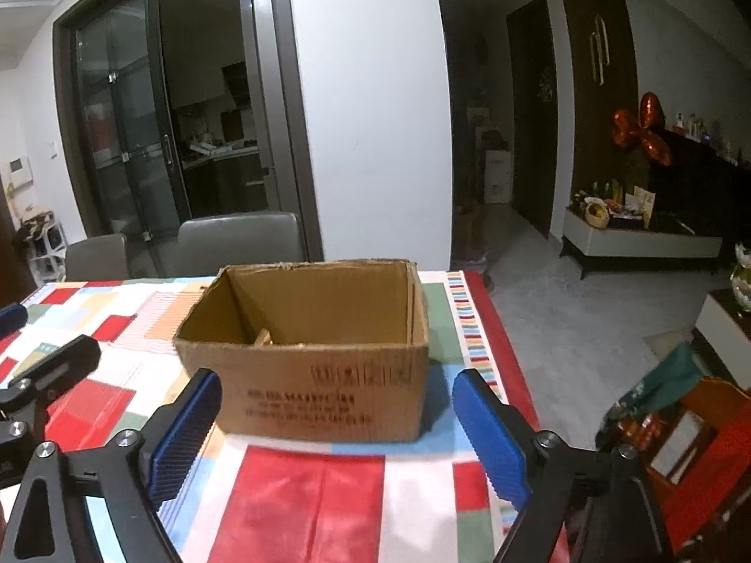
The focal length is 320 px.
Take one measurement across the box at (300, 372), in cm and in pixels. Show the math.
Real span ≈ 20.2 cm
Edge pixels: (300, 263), (300, 439)
Span in pixels = 439 - 263 = 176 px
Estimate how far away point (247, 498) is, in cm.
27.1
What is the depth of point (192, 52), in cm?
277.2
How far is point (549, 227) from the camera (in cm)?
227.2
